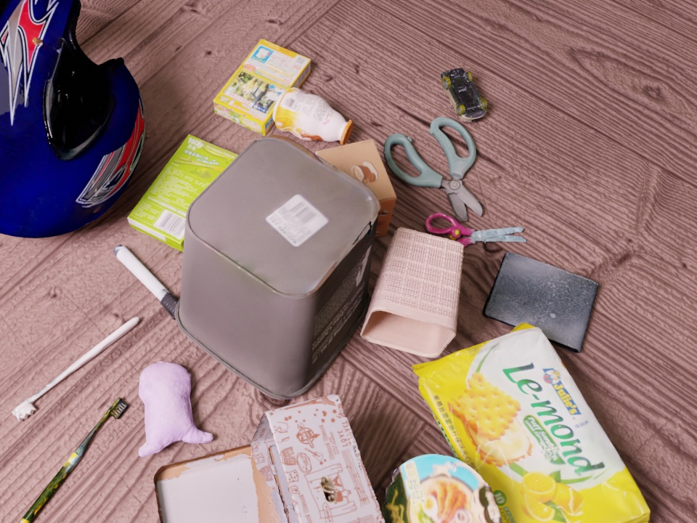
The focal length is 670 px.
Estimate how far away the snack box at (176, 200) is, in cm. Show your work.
Edge pixels: (209, 142), (153, 237)
Actual size parallel to the image plane ≈ 14.9 cm
Size in pixels = √((209 - 153)² + (237 - 142)²) = 110 px
Distance = focal length · actual size / size in pixels = 670 · 14.9 / 110 = 90.8 cm
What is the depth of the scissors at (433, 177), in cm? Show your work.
Edge pixels: (458, 122), (458, 220)
Actual size parallel to the image plane ≈ 13.4 cm
Size in pixels = 220 - 122 = 98 px
Distance = focal length · actual size / size in pixels = 670 · 13.4 / 98 = 91.6 cm
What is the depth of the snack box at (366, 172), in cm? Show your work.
Edge pixels: (323, 149), (385, 235)
Actual size parallel to the image plane ≈ 13.6 cm
Size in pixels = √((385 - 323)² + (235 - 149)²) = 106 px
Distance = focal length · actual size / size in pixels = 670 · 13.6 / 106 = 86.0 cm
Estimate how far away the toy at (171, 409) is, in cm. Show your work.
Edge pixels: (159, 361), (159, 451)
Actual size parallel to the image plane ≈ 10.3 cm
Size in pixels = 451 - 361 = 90 px
Distance = focal length · actual size / size in pixels = 670 · 10.3 / 90 = 76.7 cm
